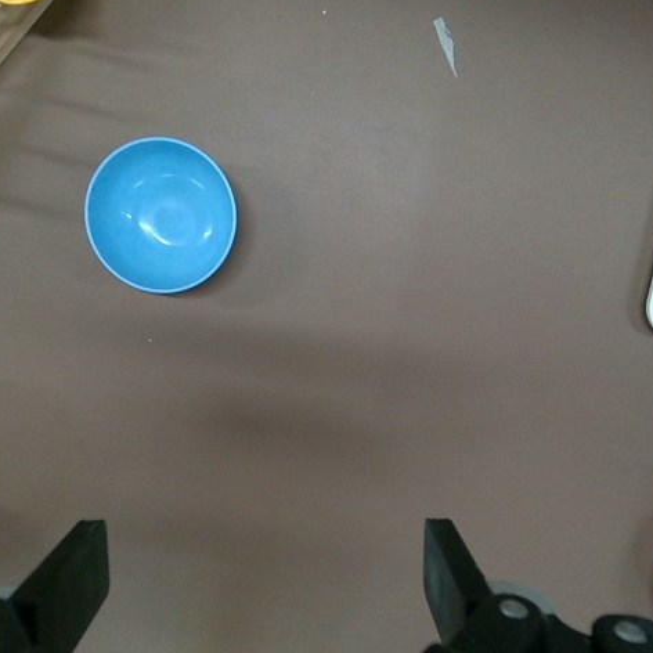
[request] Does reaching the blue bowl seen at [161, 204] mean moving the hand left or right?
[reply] Relative to the end effector, the blue bowl seen at [161, 204] falls on the left.
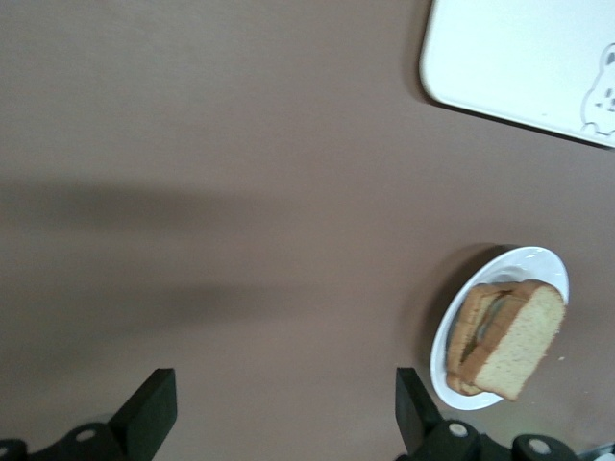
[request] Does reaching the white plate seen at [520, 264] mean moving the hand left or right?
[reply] Relative to the end effector, the white plate seen at [520, 264] falls on the right.
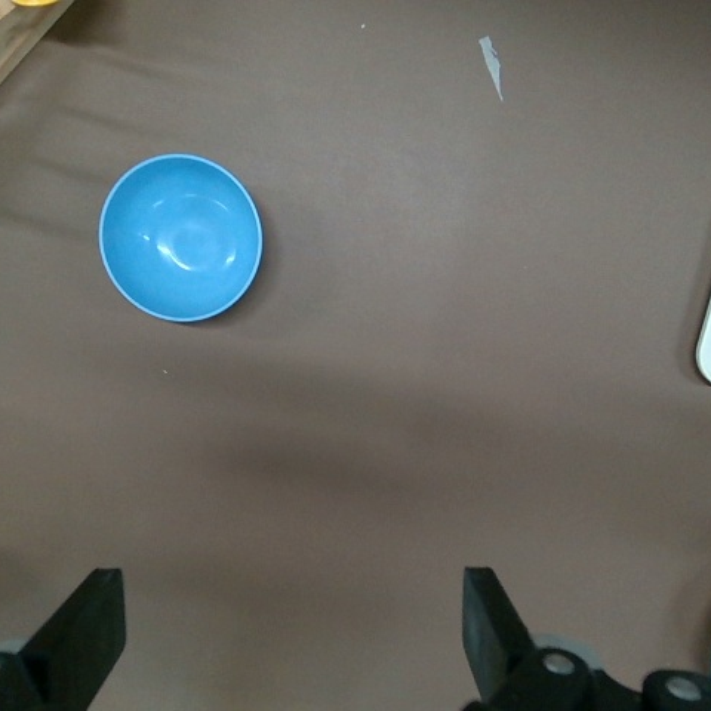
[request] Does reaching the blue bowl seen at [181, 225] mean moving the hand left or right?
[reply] Relative to the end effector, the blue bowl seen at [181, 225] falls on the left.
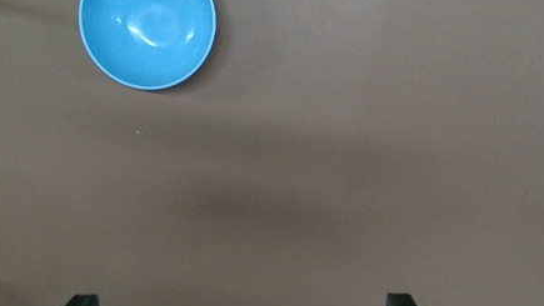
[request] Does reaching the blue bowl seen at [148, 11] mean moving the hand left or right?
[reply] Relative to the end effector, the blue bowl seen at [148, 11] falls on the left.
